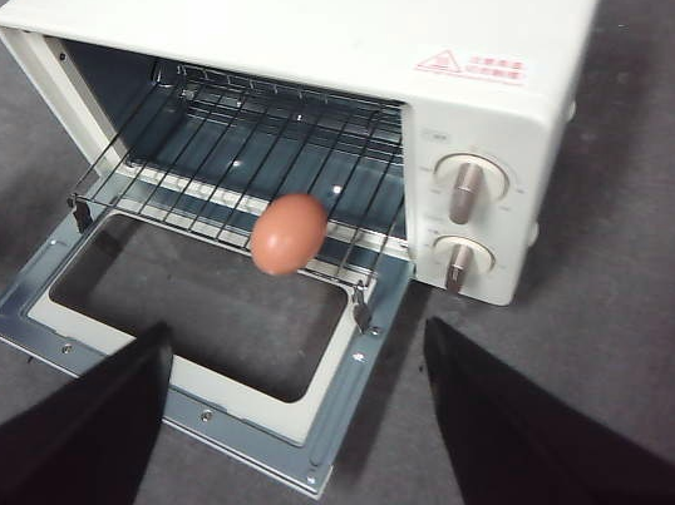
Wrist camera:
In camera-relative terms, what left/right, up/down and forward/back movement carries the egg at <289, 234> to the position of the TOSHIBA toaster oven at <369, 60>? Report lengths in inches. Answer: 1.6 in right, then 3.6 in up, then 2.8 in back.
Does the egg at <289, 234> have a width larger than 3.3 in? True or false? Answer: False.
